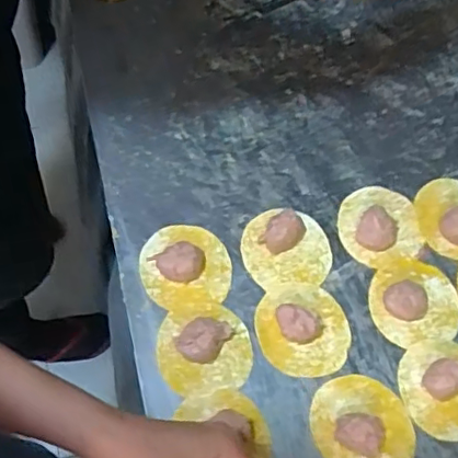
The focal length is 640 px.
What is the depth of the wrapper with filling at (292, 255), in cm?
57.0
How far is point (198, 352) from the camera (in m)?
0.52
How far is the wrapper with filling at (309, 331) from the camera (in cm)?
53.9
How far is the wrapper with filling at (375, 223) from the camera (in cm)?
58.6
